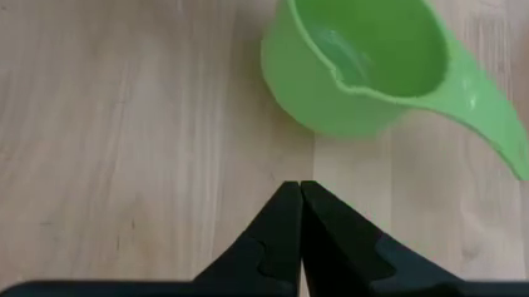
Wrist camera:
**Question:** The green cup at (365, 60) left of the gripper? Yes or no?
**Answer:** no

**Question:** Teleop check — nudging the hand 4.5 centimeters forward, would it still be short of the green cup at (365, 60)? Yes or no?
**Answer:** yes

